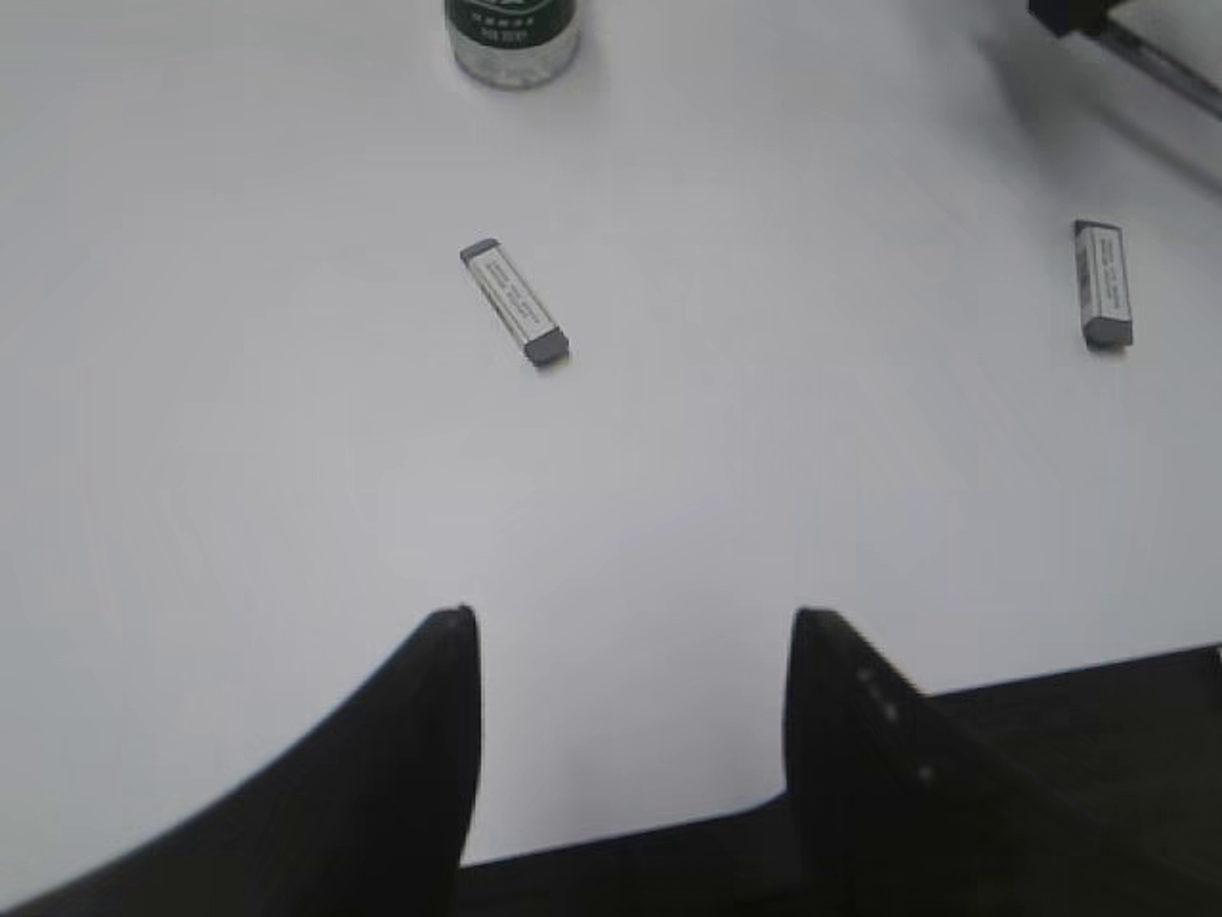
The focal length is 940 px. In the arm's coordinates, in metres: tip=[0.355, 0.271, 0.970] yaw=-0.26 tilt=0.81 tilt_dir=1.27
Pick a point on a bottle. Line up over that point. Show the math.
Bottle: at (510, 42)
Going straight down, the gripper lands at: (590, 788)
Gap right in the image ≈ -0.039 m
Gap up in the image ≈ 0.295 m
Image right, in the arm's axes = (cos(yaw), sin(yaw)) = (cos(-0.26), sin(-0.26)) = (0.966, -0.257)
Image up, in the arm's axes = (-sin(yaw), cos(yaw)) = (0.257, 0.966)
Move = gap right × image right + gap up × image up = -0.039 × (0.966, -0.257) + 0.295 × (0.257, 0.966) = (0.038, 0.295) m
Target = tip + move = (0.355, 0.271) + (0.038, 0.295) = (0.393, 0.566) m
Length of the move = √(0.038² + 0.295²) = 0.297 m
Lined up before the move (within 0.02 m)? 0.297 ≥ 0.02, so no
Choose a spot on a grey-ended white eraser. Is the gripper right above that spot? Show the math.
Grey-ended white eraser: at (1100, 243)
Going straight down, the gripper lands at: (590, 788)
Gap right in the image ≈ 0.207 m
Gap up in the image ≈ 0.213 m
Image right, in the arm's axes = (cos(yaw), sin(yaw)) = (cos(-0.26), sin(-0.26)) = (0.966, -0.257)
Image up, in the arm's axes = (-sin(yaw), cos(yaw)) = (0.257, 0.966)
Move = gap right × image right + gap up × image up = 0.207 × (0.966, -0.257) + 0.213 × (0.257, 0.966) = (0.255, 0.153) m
Target = tip + move = (0.355, 0.271) + (0.255, 0.153) = (0.610, 0.424) m
Length of the move = √(0.255² + 0.153²) = 0.297 m
Lined up (within 0.02 m)? 0.297 ≥ 0.02, so no
